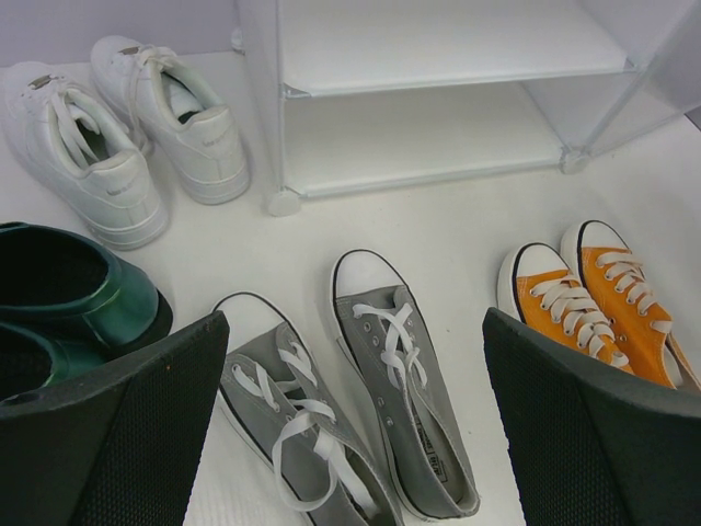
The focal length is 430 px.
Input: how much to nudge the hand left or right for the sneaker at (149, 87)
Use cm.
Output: It's 20.8 cm to the left.
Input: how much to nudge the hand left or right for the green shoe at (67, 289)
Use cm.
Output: It's 25.7 cm to the left.
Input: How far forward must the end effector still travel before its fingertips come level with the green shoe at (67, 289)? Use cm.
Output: I'd say 14.6 cm.
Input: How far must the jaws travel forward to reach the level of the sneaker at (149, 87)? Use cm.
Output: 33.3 cm from the fingertips.
